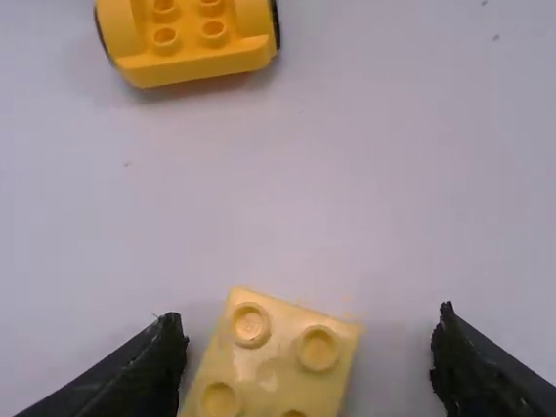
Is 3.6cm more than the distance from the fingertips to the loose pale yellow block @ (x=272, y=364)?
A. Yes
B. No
A.
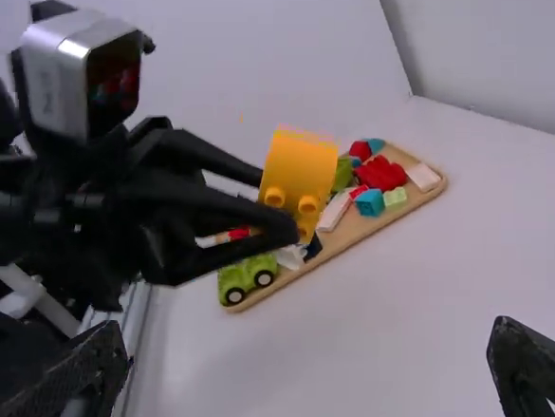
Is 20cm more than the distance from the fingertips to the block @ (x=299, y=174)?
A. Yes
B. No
A.
